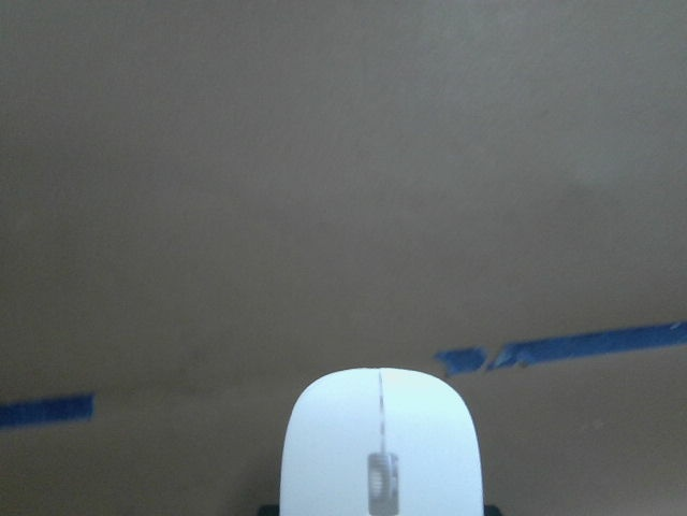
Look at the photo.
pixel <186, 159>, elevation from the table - 0.0 centimeters.
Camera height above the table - 21.3 centimeters.
